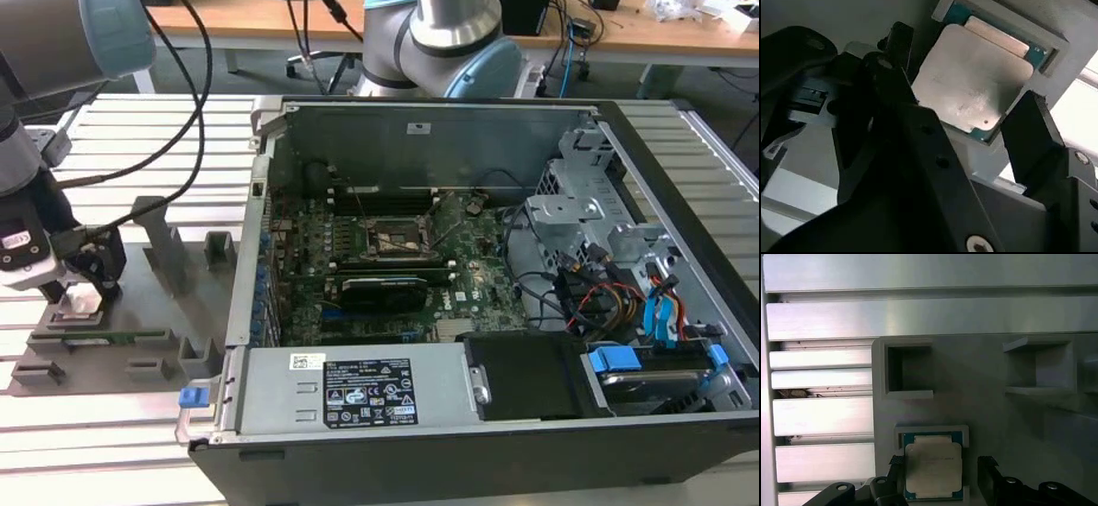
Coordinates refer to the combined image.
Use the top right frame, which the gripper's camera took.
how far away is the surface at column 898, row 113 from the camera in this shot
The depth of the surface at column 898, row 113 is 0.089 meters.

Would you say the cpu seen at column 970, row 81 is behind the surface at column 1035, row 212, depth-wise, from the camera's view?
yes

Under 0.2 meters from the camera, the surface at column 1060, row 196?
yes

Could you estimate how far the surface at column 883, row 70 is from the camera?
The z-distance from the camera to the surface at column 883, row 70 is 0.109 meters.

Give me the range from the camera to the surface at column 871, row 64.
The surface at column 871, row 64 appears at a camera distance of 0.110 meters.

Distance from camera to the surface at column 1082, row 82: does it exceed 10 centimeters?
yes

